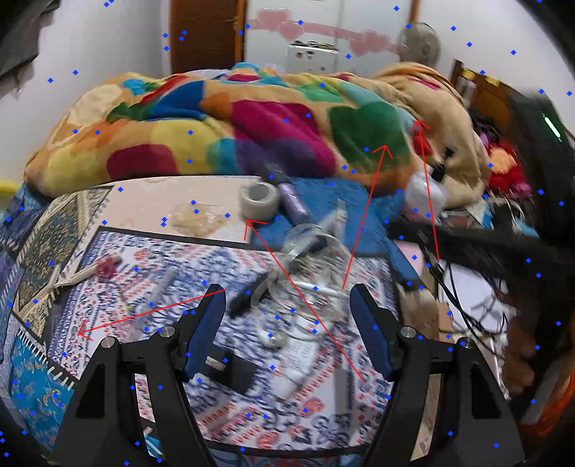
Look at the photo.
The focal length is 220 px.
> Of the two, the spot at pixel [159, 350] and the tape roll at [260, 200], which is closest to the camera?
the spot at pixel [159, 350]
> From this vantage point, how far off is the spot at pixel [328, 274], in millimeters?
around 185mm
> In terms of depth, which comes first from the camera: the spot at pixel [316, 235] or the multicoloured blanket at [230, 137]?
the spot at pixel [316, 235]
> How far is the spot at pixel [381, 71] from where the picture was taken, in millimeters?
around 551mm
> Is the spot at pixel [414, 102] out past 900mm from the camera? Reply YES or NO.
NO
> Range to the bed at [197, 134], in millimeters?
around 300mm
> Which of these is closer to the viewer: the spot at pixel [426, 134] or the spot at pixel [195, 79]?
the spot at pixel [195, 79]
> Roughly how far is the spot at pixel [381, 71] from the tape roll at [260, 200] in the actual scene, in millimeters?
around 714mm
